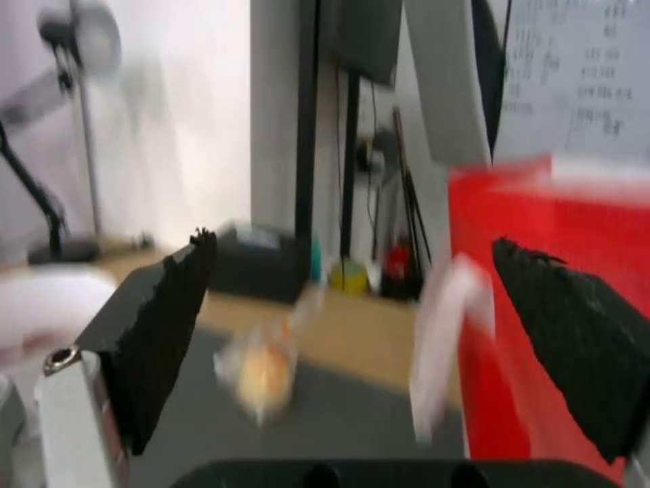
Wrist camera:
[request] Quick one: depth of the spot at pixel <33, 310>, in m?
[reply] 0.50 m.
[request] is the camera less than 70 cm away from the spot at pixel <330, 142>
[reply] No.
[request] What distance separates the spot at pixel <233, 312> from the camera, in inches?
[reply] 23 in.
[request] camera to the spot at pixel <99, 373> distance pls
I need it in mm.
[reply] 68 mm.
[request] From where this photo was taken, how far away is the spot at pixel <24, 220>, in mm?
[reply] 999 mm.
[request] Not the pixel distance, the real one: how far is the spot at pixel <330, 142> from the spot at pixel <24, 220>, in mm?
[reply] 1023 mm.
